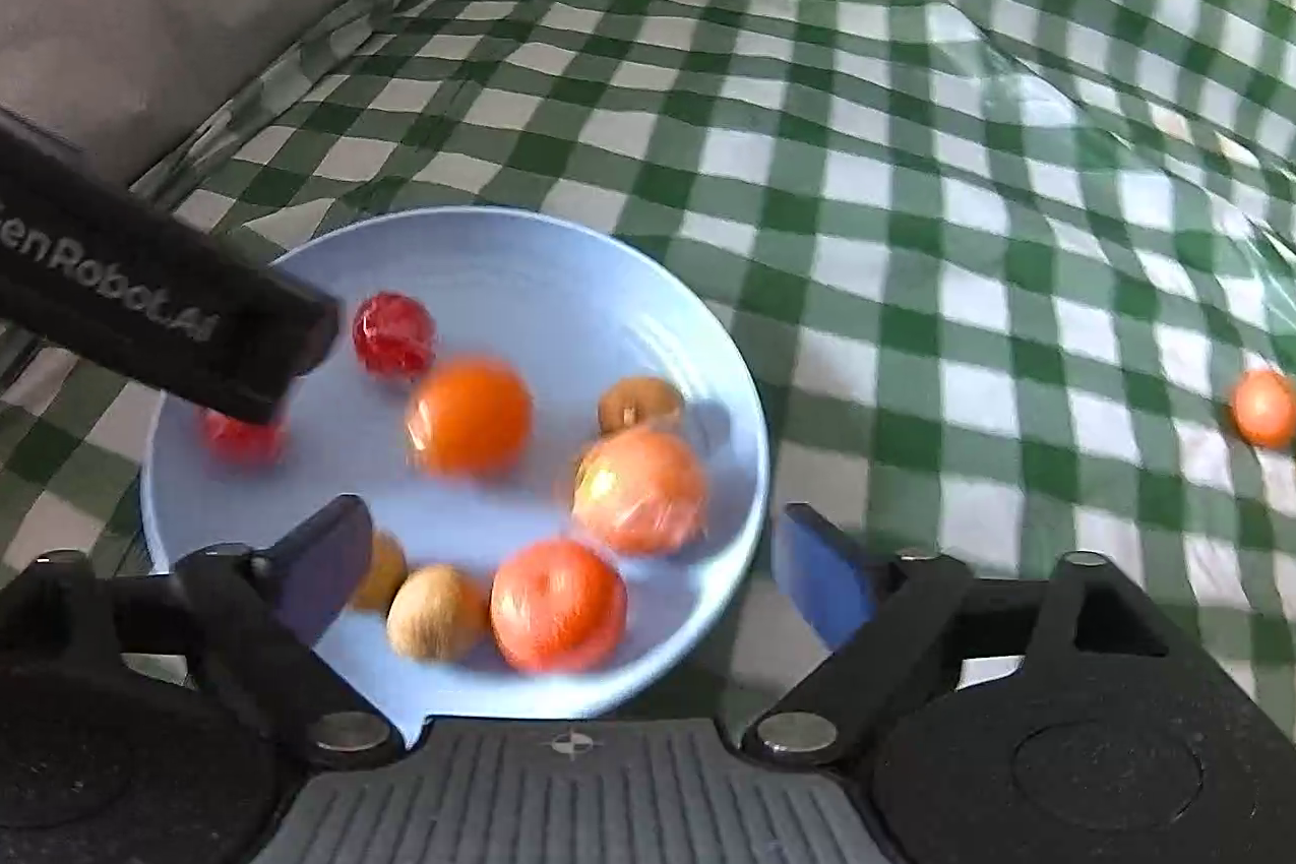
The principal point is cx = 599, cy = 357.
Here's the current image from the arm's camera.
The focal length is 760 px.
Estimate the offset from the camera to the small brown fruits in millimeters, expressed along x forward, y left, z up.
[189, 37, -74]
